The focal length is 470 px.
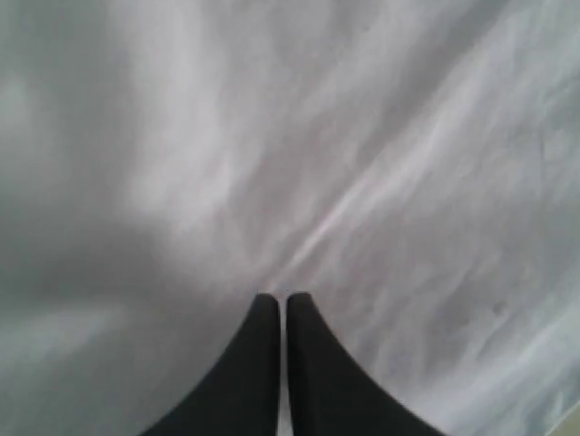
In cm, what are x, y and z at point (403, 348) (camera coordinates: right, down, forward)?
(3.5, 4.0, 15.0)

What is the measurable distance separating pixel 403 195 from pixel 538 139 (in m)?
0.044

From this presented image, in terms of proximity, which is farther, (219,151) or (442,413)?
(442,413)

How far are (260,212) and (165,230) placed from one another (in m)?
0.026

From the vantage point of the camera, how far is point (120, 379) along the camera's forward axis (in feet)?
0.452

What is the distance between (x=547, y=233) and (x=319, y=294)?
0.073 m

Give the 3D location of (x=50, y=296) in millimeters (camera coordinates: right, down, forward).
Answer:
(-64, 21, 129)

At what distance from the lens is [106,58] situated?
11.7 cm

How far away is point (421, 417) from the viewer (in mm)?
157

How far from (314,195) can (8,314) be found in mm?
89

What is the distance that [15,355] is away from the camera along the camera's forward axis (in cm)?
13.1

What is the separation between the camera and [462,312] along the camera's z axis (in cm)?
15.0

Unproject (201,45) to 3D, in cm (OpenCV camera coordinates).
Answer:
(-2.2, -4.4, 11.9)

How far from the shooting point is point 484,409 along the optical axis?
0.523ft

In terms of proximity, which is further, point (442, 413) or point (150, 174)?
point (442, 413)

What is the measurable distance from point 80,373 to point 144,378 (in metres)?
0.018

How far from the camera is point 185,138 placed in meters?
0.124

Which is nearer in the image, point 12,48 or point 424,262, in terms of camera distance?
point 12,48

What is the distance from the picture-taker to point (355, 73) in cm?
12.7

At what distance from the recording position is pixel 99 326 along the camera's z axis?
0.133 meters

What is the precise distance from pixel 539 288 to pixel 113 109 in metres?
0.137
